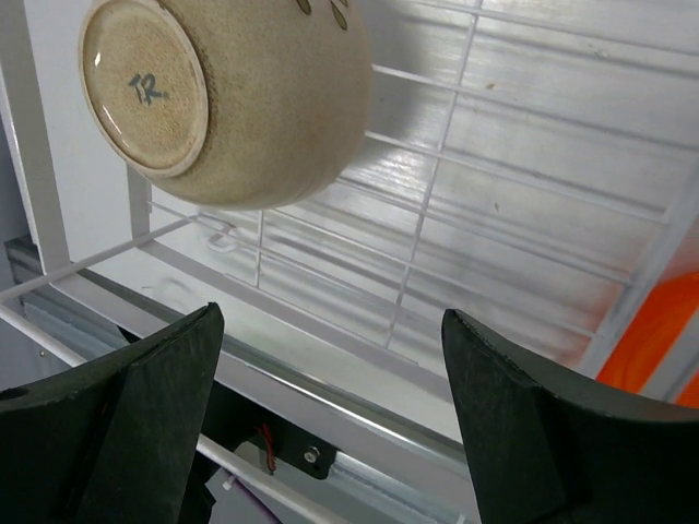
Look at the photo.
- I want to know how far the surface at <330, 428> is from the camera.
(1) 51 cm
(2) 33 cm
- (2)
- Please report the distance between the lens and the surface at <160, 52>.
(1) 14 cm
(2) 28 cm
(3) 58 cm
(4) 7 cm
- (1)
- Determine whether the surface at <682, 201> is located at a distance greater than 8 cm from the camera.
(1) No
(2) Yes
- (2)
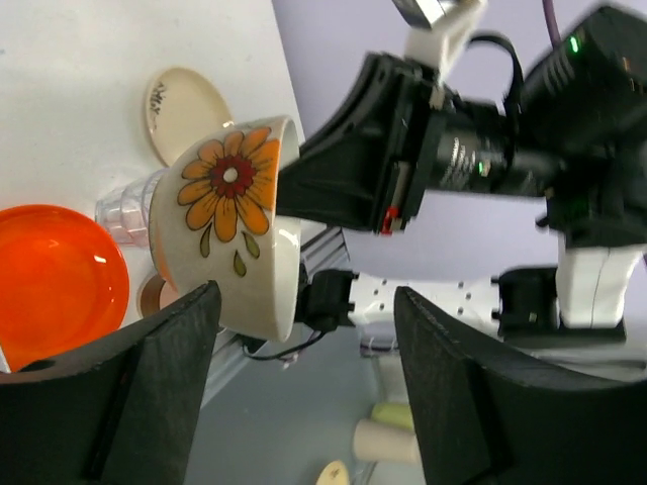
- I want to know how far the surface at <262, 62> is from the camera.
(1) 126 cm
(2) 68 cm
- (2)
- Please report the distance between the lens and the surface at <394, 251>.
(1) 28 cm
(2) 150 cm
(3) 86 cm
(4) 49 cm
- (3)
- Determine whether the surface at <329, 203> is located at a distance greater than 10 cm from the camera.
(1) Yes
(2) No
- (1)
